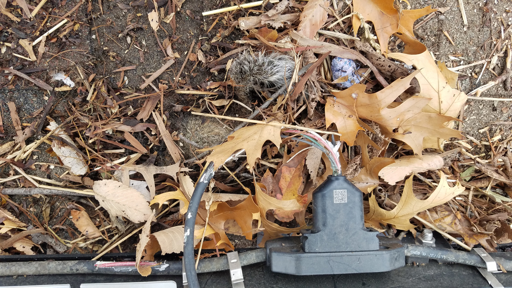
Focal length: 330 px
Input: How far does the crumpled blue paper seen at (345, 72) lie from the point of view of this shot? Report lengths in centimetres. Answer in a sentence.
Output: In this image, the depth of the crumpled blue paper seen at (345, 72) is roughly 27.8 centimetres.
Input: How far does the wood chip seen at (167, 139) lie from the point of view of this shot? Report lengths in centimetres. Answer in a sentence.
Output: In this image, the depth of the wood chip seen at (167, 139) is roughly 29.1 centimetres.
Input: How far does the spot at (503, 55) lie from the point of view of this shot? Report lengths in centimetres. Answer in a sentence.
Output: In this image, the depth of the spot at (503, 55) is roughly 29.3 centimetres.
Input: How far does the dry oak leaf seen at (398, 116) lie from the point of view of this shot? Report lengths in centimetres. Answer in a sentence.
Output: In this image, the depth of the dry oak leaf seen at (398, 116) is roughly 26.0 centimetres.
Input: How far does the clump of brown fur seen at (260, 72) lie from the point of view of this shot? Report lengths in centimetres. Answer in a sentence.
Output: In this image, the depth of the clump of brown fur seen at (260, 72) is roughly 27.7 centimetres.
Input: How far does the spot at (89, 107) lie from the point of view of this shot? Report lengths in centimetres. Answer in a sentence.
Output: In this image, the depth of the spot at (89, 107) is roughly 29.3 centimetres.
